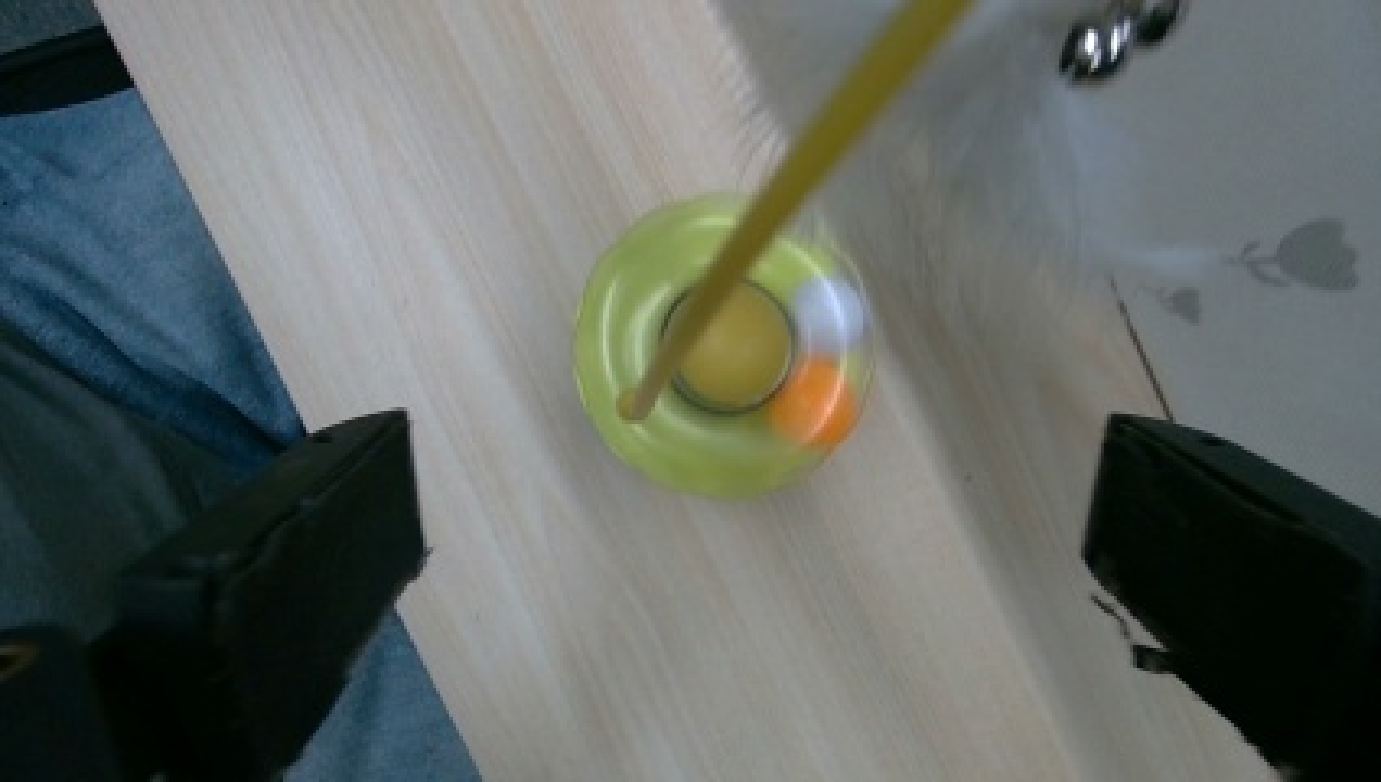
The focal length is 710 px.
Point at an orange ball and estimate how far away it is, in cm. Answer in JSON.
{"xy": [812, 408], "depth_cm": 19.9}
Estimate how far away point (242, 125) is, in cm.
24.7
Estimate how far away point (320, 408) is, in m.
0.247
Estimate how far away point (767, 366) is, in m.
0.197
